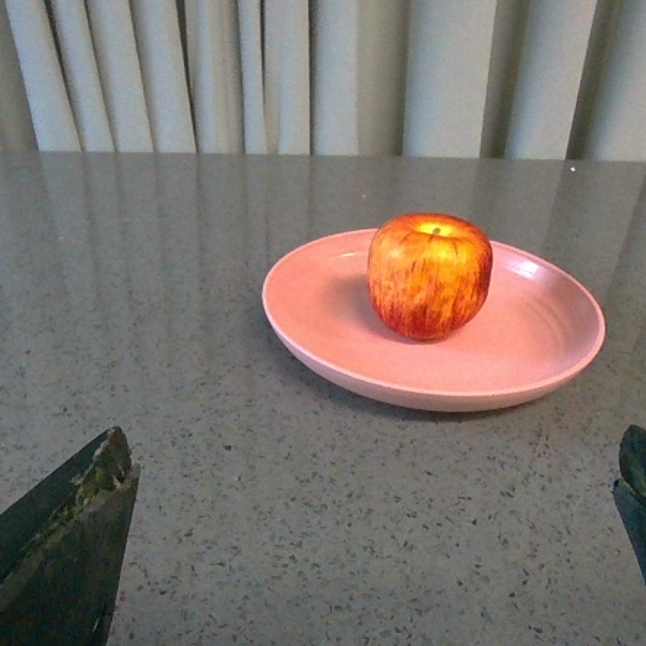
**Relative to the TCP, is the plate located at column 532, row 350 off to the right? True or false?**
true

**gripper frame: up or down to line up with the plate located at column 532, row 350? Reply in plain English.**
To aim directly at the plate located at column 532, row 350, the end effector must shift, in its own frame, down.

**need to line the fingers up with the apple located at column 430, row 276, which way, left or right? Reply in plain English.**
To reach the apple located at column 430, row 276, the hand has to go right.

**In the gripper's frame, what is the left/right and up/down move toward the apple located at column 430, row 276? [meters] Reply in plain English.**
The in-plane displacement from the gripper axis to the apple located at column 430, row 276 amounts to 0.052 meters to the right and 0.066 meters down.

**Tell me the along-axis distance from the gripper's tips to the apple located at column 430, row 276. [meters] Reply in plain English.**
Measured along the approach axis, the fingertips are short of the apple located at column 430, row 276 by 0.193 meters.

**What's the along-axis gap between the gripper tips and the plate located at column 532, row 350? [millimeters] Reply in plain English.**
Along the tool axis, the plate located at column 532, row 350 sits beyond the tool tip by 198 millimeters.

